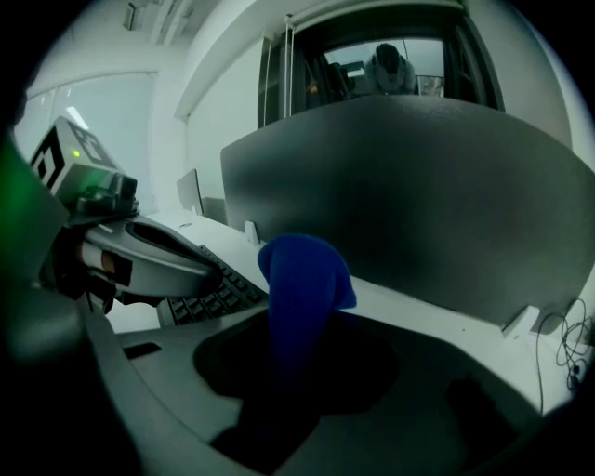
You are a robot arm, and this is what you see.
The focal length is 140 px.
Check whether the distance from the camera to the spot at pixel (277, 285) exceeds 15 centimeters. Yes or no? -> No
Estimate the distance from the camera to the cloth near (300, 278). Use centimetres. -> 7.6 centimeters
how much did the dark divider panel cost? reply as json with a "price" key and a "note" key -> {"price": null, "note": "can't tell the price from a photo"}
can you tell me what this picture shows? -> a wide-angle view from a gripper over a white office desk, with something soft and blue in front, a keyboard, a dark divider panel behind it and some loose cables on the right.
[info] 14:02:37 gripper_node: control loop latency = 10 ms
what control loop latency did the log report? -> the log reported a control loop latency of 10 ms.
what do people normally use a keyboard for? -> typing on a computer
What distance is the spot at pixel (211, 240) from the camera at? Use centimetres. -> 39.0 centimeters
Give me the depth of the spot at pixel (411, 134). Use centimetres. -> 10.2 centimeters
